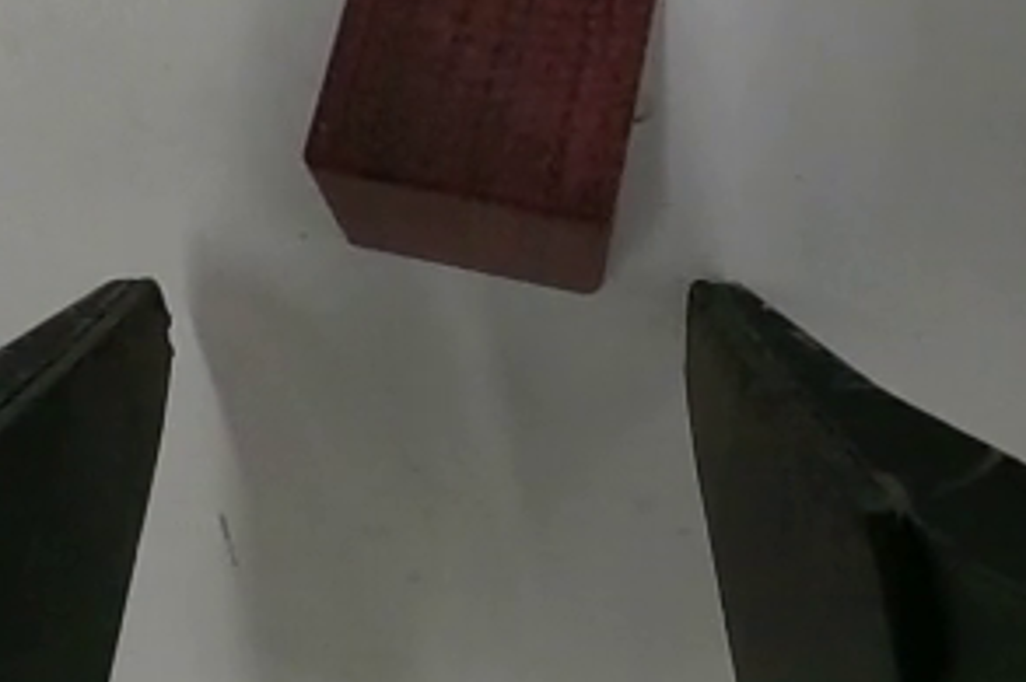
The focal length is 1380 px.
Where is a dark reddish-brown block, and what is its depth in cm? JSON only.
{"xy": [477, 103], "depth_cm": 13.1}
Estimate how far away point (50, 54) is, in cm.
15.3
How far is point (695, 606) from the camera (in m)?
0.17
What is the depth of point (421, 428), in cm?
16.6
